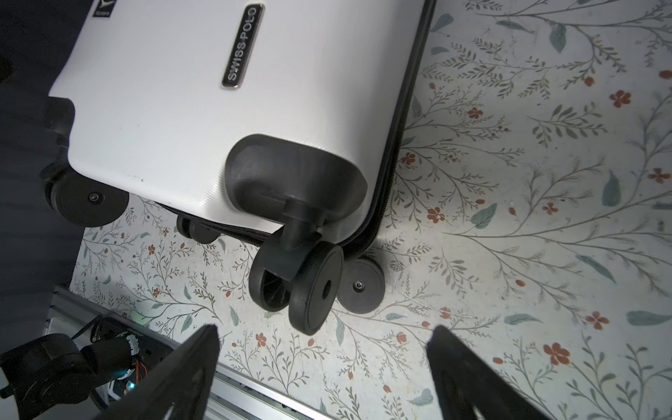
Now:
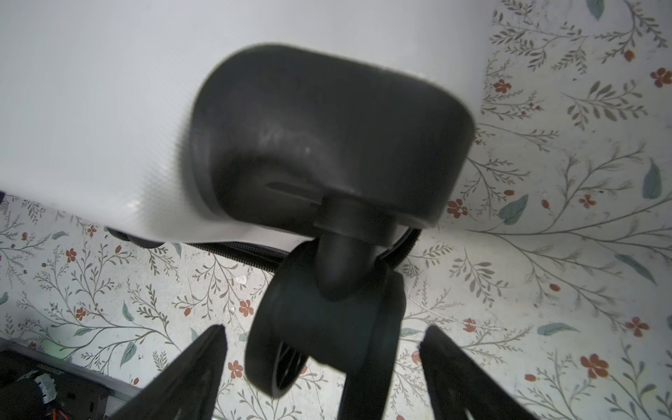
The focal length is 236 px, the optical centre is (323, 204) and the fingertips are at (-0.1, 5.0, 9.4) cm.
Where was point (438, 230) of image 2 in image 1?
[419, 233]
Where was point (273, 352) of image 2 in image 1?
[259, 275]
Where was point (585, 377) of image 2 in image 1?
[547, 363]
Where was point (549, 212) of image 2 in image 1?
[515, 218]
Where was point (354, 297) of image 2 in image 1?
[297, 248]
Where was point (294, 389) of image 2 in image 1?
[303, 357]
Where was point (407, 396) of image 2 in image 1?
[392, 369]
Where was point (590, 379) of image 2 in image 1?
[552, 365]
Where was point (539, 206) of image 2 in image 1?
[506, 213]
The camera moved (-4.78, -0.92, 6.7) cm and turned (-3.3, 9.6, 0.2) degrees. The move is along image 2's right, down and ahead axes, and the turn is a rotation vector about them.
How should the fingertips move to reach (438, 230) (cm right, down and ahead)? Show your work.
In image 1: (419, 233)
Lens distortion: small
With the camera's turn undone = (419, 233) rotated by (3.3, -9.6, -0.2) degrees = (375, 218)
Disparity in x = 375 − 438 = -63 px
Pixels from centre = 375 − 323 = 52 px
Depth = (focal length × move right − pixels from centre × move ahead) ÷ disparity = (236 × (-4.78) − 52 × 6.7) ÷ (-63) = (-1128.08 − 348.4) ÷ (-63) = -1476.48 ÷ (-63) = 23.4 cm
Right of the camera ≈ 11.4 cm
Down from the camera ≈ 2.4 cm
From the fingertips = (right, down, depth) − fingertips = (11.4, 2.4, 23.4) − (-0.1, 5.0, 9.4) = (11.5, -2.6, 14.0) cm
Would the fingertips close on that exact spot? no
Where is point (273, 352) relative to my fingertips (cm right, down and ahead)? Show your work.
In image 1: (259, 275)
Lens distortion: small
With the camera's turn undone = (259, 275) rotated by (3.3, -9.6, -0.2) degrees = (216, 265)
Disparity in y = 265 − 352 = -87 px
Pixels from centre = 265 − 204 = 61 px
Depth = (focal length × move down − pixels from centre × move ahead) ÷ disparity = (236 × (-0.92) − 61 × 6.7) ÷ (-87) = (-217.12 − 408.7) ÷ (-87) = -625.82 ÷ (-87) = 7.2 cm
Right of the camera ≈ -1.5 cm
Down from the camera ≈ 4.2 cm
From the fingertips = (right, down, depth) − fingertips = (-1.5, 4.2, 7.2) − (-0.1, 5.0, 9.4) = (-1.4, -0.8, -2.2) cm
Would the fingertips close on that exact spot? maybe
